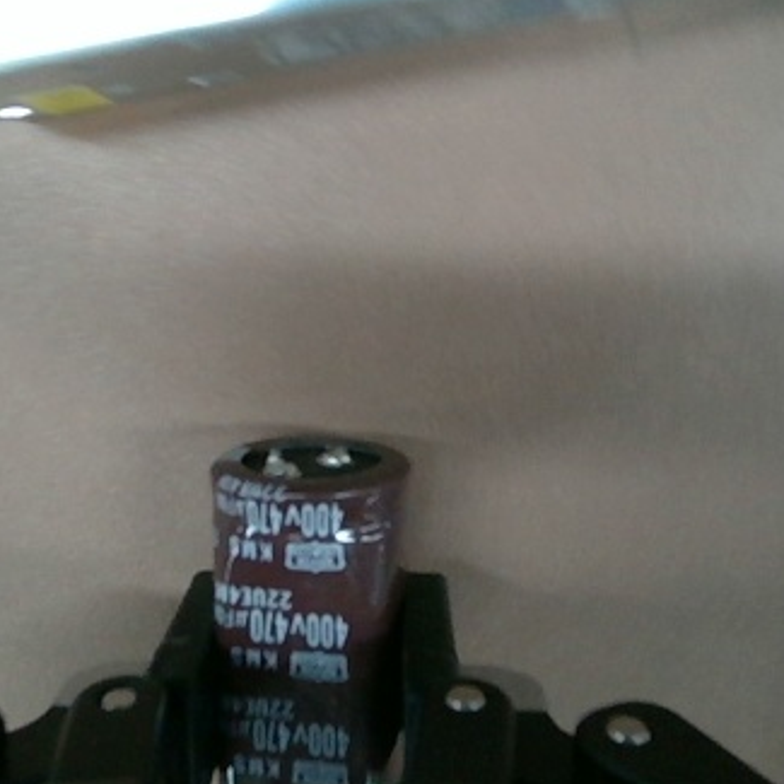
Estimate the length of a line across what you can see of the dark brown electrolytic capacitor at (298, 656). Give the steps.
Physical size: about 2.2 cm
Edge pixels: (225, 656), (379, 656)
Size in the image = 379 - 225 = 154 px
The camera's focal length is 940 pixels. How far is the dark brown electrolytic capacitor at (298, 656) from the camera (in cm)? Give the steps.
Distance from the camera = focal length * physical size / size in the image = 940 * 2.2 / 154 = 13.4 cm
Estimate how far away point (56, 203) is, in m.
0.160
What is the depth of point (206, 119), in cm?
15.9
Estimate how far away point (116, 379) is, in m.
0.163
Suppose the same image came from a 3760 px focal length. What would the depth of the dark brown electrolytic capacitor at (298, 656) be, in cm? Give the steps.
Distance from the camera = focal length * physical size / size in the image = 3760 * 2.2 / 154 = 53.7 cm
